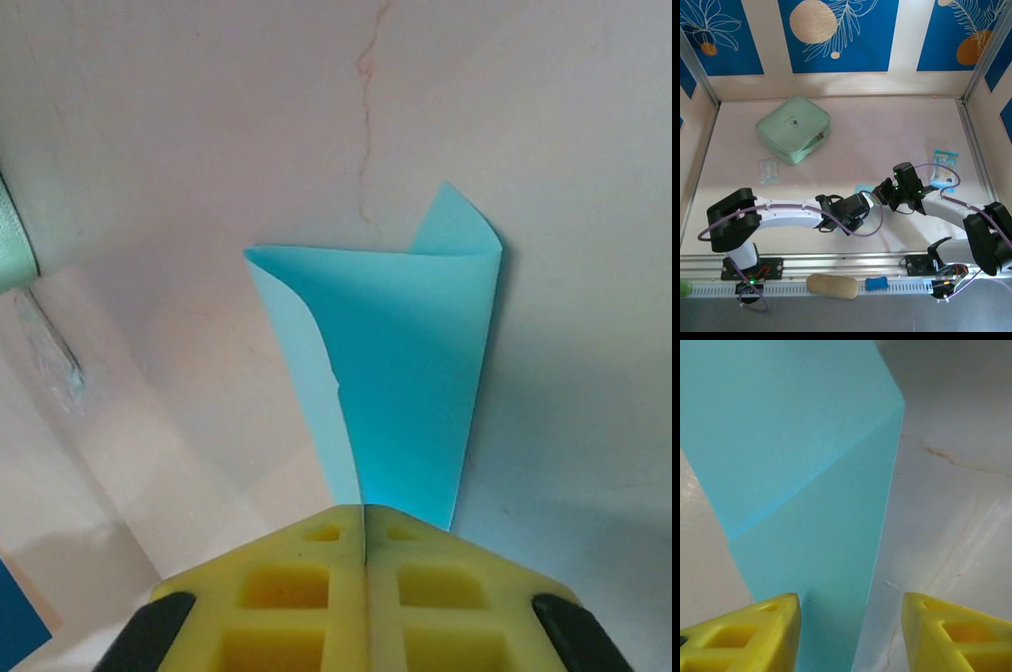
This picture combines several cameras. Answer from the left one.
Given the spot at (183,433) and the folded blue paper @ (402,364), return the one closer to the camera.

the folded blue paper @ (402,364)

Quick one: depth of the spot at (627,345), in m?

0.083 metres

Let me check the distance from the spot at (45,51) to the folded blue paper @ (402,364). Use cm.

17.2 centimetres

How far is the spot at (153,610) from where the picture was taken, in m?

0.061 metres

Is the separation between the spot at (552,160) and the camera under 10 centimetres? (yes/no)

yes

